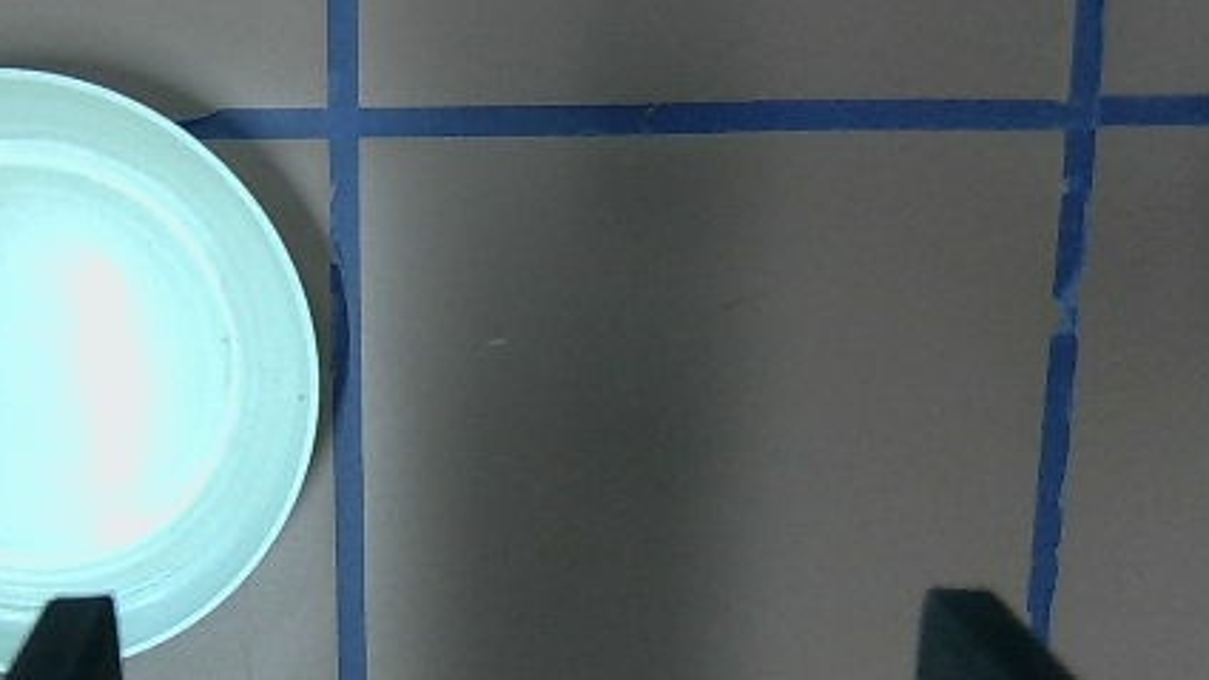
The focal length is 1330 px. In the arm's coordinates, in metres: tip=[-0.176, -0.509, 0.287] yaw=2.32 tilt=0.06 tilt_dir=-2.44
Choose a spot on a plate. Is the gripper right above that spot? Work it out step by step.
Plate: at (9, 342)
Spot straight below the gripper: (473, 297)
Error right in the picture ≈ -0.153 m
Error up in the picture ≈ -0.012 m
Picture right, in the arm's axes = (cos(yaw), sin(yaw)) = (cos(2.32), sin(2.32)) = (-0.681, 0.732)
Picture up, in the arm's axes = (-sin(yaw), cos(yaw)) = (-0.732, -0.681)
Move = error right * picture right + error up * picture up = -0.153 * (-0.681, 0.732) + (-0.012) * (-0.732, -0.681) = (0.113, -0.104) m
Goal = tip + move = (-0.176, -0.509) + (0.113, -0.104) = (-0.063, -0.613) m
Distance to move = sqrt(0.113^2 + (-0.104)^2) = 0.154 m
Lined up (within 0.02 m)? 0.154 >= 0.02, so no
